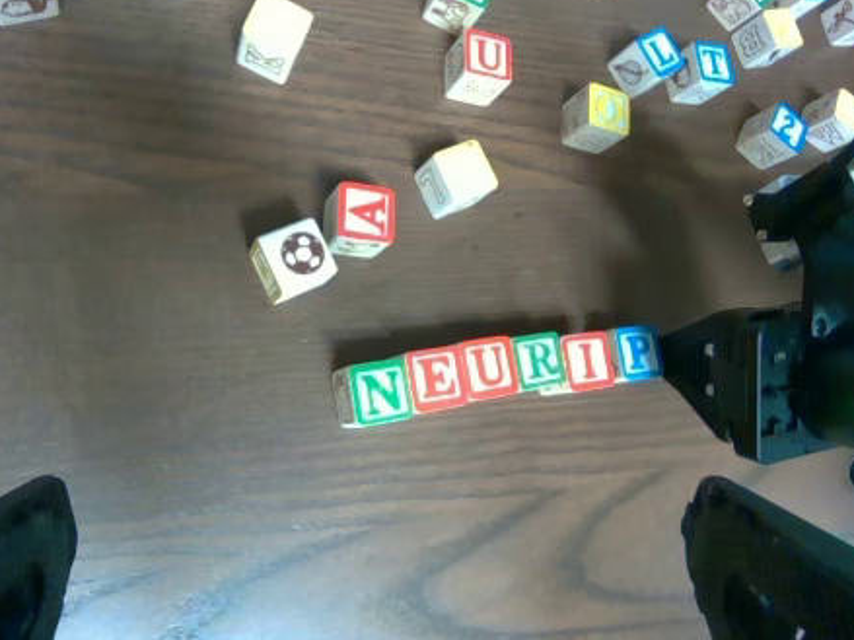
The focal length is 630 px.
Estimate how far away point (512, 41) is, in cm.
41.4
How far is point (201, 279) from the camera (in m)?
0.316
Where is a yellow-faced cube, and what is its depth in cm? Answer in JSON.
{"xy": [596, 107], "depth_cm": 38.5}
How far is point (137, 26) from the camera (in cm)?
33.3
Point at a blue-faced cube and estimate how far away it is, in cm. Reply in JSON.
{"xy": [705, 78], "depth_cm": 42.4}
